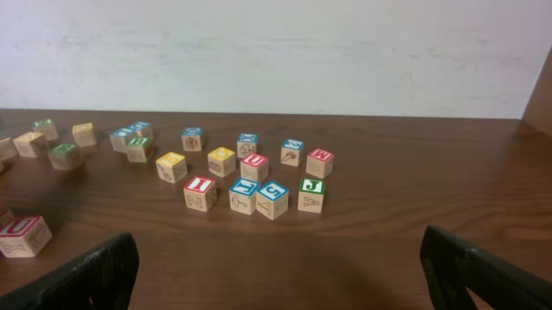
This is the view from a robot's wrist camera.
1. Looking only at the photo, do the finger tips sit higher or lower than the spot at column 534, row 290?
In the photo, the finger tips appear higher than the spot at column 534, row 290.
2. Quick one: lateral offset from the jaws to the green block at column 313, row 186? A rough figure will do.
Approximately 5 centimeters right.
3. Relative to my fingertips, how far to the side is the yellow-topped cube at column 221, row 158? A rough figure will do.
8 centimeters left, roughly.
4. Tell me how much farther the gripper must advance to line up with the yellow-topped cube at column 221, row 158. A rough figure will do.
Close to 29 centimeters.
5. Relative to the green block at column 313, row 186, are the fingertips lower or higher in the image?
In the image, the fingertips appear lower than the green block at column 313, row 186.
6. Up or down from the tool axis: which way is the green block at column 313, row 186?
The gripper should go down.
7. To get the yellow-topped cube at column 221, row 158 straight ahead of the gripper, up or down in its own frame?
You'd move down.
